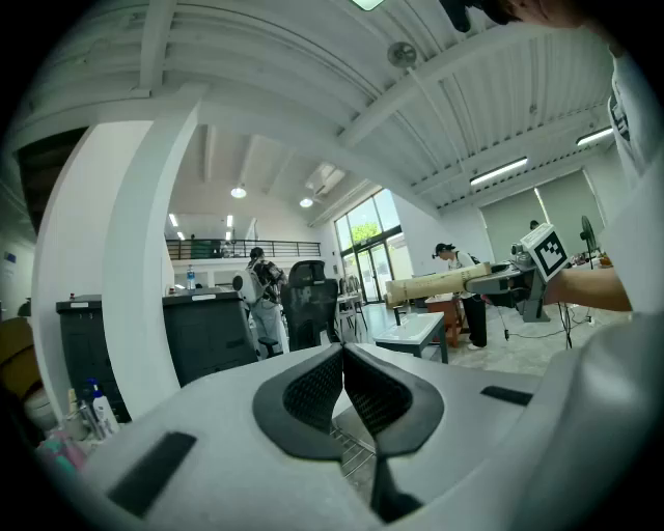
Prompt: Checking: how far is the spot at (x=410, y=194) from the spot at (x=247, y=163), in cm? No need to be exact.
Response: 485

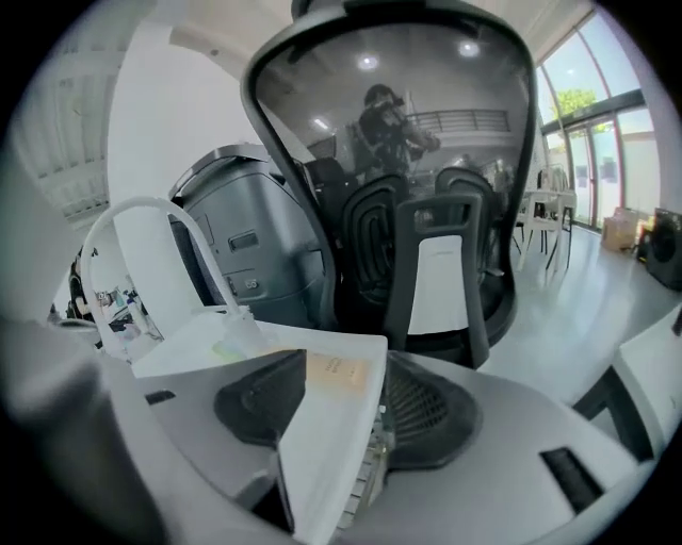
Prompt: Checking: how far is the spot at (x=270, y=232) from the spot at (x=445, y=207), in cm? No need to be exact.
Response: 52

